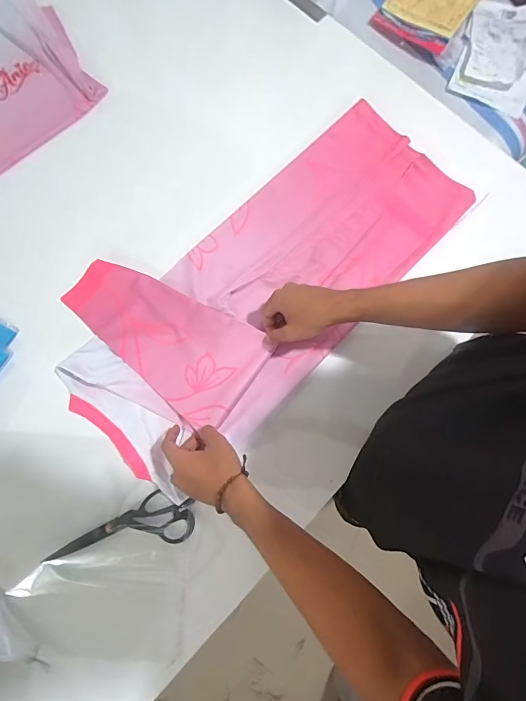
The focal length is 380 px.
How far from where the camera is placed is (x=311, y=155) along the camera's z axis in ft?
2.188

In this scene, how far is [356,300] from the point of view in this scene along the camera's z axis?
47.3cm

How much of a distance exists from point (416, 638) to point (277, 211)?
601mm

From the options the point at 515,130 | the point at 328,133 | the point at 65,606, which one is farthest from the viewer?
the point at 515,130

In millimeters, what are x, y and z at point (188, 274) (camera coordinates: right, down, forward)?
(-123, -126, 627)

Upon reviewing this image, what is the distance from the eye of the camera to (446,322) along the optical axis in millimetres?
457

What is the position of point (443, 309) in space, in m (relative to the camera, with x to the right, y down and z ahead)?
(0.214, -0.048, 0.450)

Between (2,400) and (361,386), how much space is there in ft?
1.818

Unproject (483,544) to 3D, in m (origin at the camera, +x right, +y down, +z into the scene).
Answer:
(0.129, 0.114, 0.221)

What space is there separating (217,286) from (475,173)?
488 mm

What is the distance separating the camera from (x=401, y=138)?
26.03 inches

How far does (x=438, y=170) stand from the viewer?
65.6cm

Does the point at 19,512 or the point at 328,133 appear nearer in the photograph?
the point at 19,512

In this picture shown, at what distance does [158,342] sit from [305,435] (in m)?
0.272

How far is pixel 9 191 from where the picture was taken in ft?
2.213

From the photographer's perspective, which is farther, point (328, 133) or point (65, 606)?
point (328, 133)

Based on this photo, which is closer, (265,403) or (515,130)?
(265,403)

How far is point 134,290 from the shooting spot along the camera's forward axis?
1.994 feet

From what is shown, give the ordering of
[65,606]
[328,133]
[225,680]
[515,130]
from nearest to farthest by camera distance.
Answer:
[65,606]
[328,133]
[515,130]
[225,680]

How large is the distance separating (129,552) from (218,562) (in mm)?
125

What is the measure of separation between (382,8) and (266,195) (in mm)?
552

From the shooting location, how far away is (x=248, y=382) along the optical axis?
57.0 centimetres

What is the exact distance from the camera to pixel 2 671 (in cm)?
50.2
